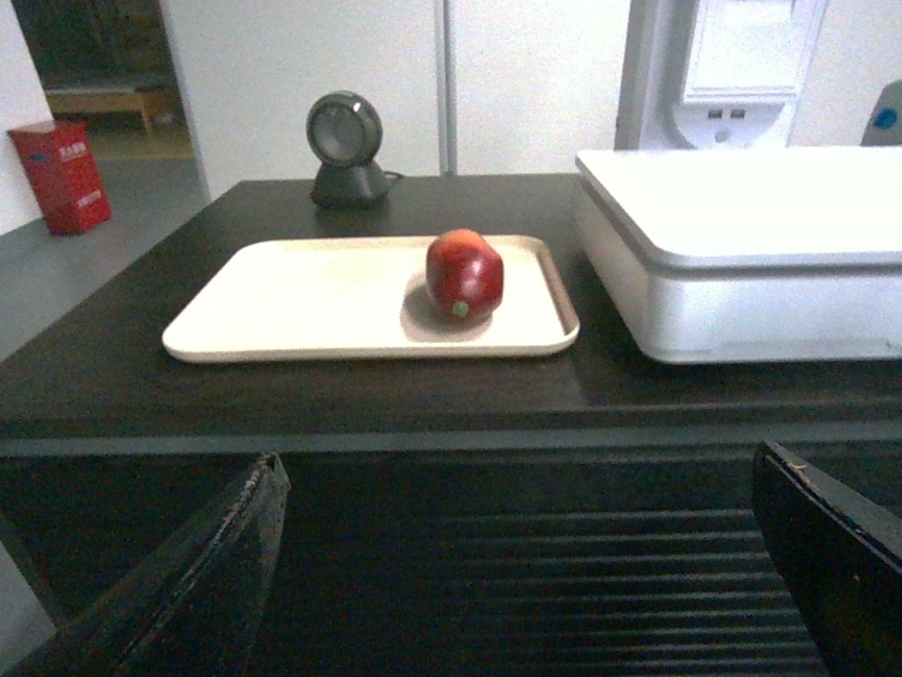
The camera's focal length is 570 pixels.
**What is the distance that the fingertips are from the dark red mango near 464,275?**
31.4 centimeters

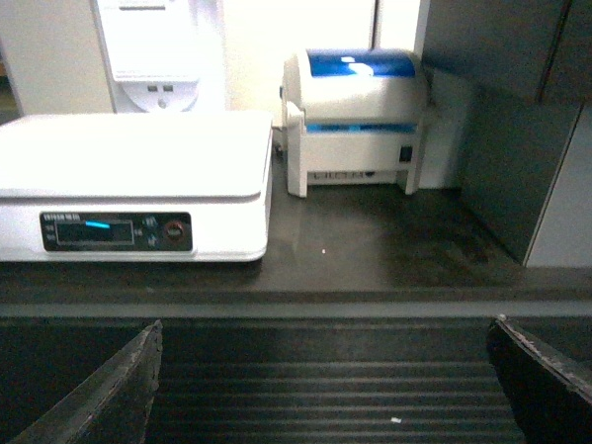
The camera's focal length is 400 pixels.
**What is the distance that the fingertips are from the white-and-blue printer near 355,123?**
42.3 centimeters

